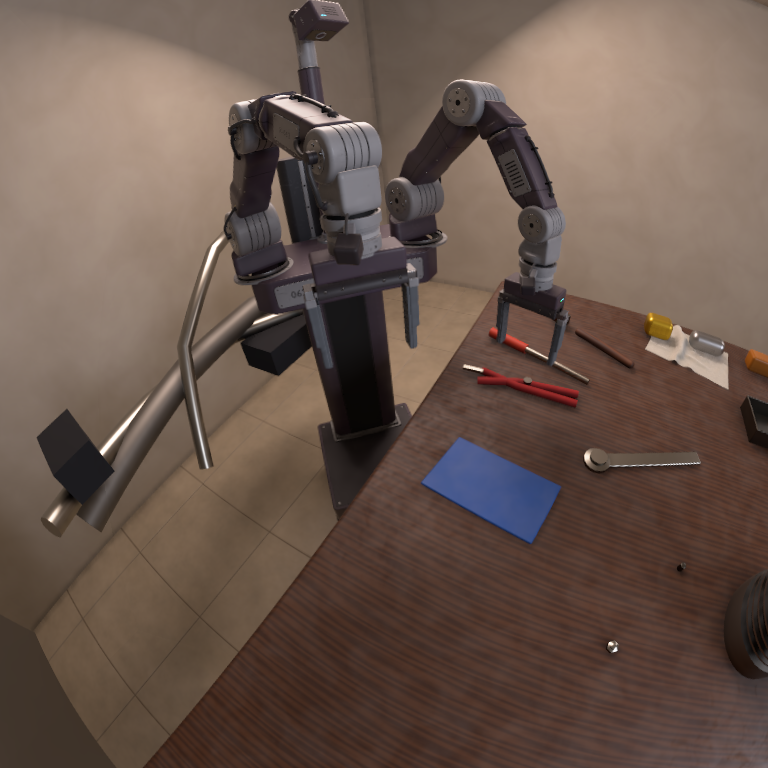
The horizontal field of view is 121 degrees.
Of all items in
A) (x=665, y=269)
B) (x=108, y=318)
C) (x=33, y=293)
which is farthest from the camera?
(x=665, y=269)

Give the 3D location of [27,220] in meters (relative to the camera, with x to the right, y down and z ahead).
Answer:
(-1.253, -0.575, 0.741)

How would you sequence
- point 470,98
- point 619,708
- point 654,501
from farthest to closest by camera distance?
point 654,501
point 470,98
point 619,708

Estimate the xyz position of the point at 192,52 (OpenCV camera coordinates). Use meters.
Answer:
(-0.856, -1.482, 0.978)

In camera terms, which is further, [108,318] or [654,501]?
[108,318]

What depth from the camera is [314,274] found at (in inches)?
15.47

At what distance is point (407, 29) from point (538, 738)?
3.211 meters

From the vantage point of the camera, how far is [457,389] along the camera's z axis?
799 mm

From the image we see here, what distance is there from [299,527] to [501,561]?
1098 millimetres

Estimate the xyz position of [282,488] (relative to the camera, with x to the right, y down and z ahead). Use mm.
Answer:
(-459, 473, 1557)

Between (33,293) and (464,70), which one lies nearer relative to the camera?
(33,293)

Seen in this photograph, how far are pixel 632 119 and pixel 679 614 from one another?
245.0cm

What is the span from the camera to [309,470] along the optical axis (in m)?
1.625

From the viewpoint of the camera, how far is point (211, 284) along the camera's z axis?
1.603 meters

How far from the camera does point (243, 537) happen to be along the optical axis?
1371 millimetres

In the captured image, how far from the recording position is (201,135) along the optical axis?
1.241 metres

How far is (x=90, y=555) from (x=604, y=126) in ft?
12.151

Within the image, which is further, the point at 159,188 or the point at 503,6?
the point at 503,6

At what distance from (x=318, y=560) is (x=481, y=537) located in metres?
0.262

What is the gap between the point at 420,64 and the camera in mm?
1818

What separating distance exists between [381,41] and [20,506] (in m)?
3.429

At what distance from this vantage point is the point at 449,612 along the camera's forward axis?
1.459 feet

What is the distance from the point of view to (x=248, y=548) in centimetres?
133.1
